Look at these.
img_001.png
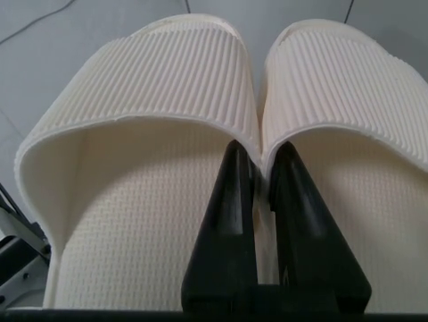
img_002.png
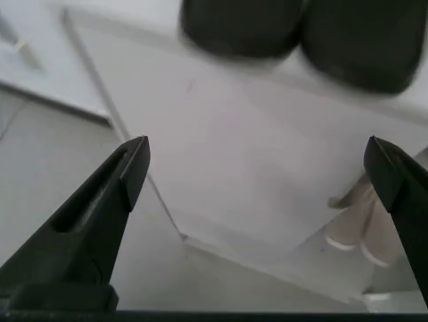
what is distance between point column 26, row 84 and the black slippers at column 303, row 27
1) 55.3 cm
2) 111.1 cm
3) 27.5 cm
2
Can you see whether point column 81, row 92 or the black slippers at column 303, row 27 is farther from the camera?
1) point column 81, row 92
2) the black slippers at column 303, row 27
1
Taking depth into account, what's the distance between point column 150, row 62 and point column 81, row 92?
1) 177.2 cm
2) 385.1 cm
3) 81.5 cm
3
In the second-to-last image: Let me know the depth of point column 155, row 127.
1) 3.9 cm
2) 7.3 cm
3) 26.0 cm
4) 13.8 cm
4
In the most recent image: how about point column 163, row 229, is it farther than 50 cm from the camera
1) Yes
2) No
1
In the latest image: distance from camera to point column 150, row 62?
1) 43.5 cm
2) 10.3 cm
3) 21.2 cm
3
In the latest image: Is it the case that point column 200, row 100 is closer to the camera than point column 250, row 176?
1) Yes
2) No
1
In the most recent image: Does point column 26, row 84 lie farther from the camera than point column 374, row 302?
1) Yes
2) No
1
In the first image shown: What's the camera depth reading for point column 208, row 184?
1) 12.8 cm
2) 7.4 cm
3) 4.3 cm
1
